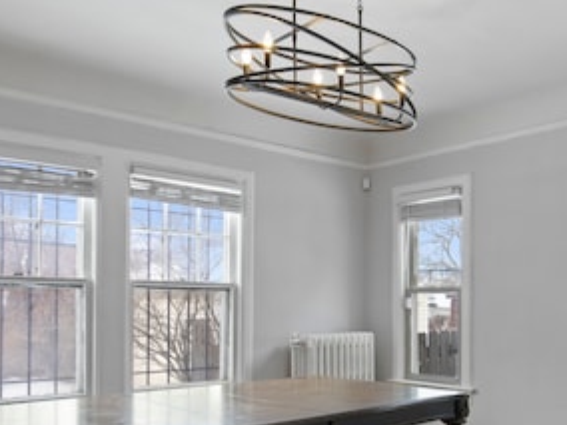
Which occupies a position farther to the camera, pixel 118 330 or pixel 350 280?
pixel 350 280

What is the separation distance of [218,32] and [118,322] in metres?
1.89

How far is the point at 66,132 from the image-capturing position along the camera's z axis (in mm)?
4372

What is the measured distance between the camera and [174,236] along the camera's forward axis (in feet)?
15.8

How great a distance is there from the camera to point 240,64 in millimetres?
2673

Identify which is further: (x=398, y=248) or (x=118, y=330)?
(x=398, y=248)

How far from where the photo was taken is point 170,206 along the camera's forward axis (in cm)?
482

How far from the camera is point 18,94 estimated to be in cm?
421

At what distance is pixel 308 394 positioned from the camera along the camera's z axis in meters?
3.23

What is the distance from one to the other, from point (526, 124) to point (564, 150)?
1.16 feet

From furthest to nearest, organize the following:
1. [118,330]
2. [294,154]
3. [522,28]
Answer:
[294,154] > [118,330] > [522,28]

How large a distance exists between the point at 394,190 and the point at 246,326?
1654 millimetres

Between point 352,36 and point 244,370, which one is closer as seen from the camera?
point 352,36

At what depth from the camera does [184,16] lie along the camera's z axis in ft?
11.9

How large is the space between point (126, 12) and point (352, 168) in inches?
103

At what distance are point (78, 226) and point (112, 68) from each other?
98 cm

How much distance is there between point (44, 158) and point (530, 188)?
3.07 metres

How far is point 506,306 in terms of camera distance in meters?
4.61

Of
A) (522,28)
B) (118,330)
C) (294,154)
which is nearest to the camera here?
(522,28)

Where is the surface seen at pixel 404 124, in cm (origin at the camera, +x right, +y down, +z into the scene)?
(54, -38, 306)

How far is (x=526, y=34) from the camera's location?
3649 millimetres

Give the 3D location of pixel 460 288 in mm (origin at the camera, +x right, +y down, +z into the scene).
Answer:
(1333, 572, 5018)

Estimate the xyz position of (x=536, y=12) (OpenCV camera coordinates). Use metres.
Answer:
(1.24, -0.97, 3.38)
